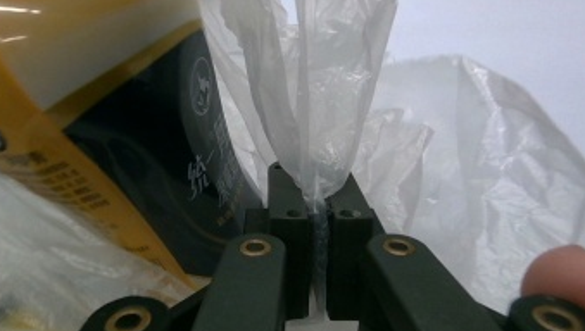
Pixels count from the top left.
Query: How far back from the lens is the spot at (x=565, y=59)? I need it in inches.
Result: 8.4 inches
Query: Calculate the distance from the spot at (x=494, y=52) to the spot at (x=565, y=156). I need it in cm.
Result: 8.8 centimeters
